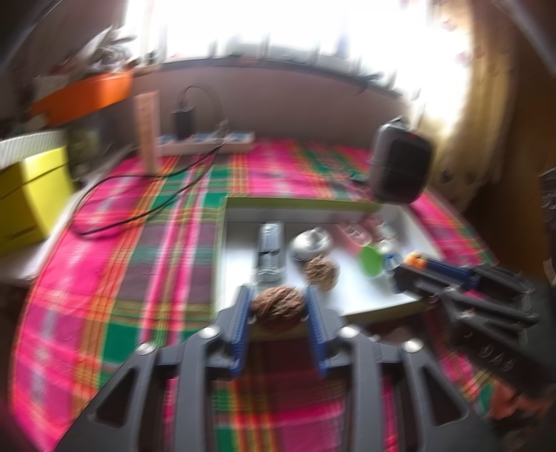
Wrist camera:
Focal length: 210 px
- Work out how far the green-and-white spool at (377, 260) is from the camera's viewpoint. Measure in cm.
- Somewhere near 19.5cm.
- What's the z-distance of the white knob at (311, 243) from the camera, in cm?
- Approximately 20.5cm.
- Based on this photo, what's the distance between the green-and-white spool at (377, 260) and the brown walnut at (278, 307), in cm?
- Estimated: 13.5cm.
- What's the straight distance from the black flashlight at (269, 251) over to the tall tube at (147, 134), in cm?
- About 28.4cm apart.
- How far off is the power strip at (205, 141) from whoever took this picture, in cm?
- Approximately 39.2cm.
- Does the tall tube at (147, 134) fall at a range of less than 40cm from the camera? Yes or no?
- yes
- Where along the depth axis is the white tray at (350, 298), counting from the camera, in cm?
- Somewhere near 18.6cm.
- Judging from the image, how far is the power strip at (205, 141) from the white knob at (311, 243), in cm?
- It's about 32.8cm.
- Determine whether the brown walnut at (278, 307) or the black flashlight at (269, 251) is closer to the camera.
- Pretty sure it's the brown walnut.
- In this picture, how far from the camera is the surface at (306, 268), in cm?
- The camera is 18.9cm from the surface at (306, 268).
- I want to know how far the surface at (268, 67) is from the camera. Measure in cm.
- It's about 43.5cm away.
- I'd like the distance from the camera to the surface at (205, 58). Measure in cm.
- It's about 38.9cm away.
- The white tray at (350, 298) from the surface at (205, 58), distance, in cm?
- 61.4cm
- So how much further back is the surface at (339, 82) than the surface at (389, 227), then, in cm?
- Roughly 20.1cm.
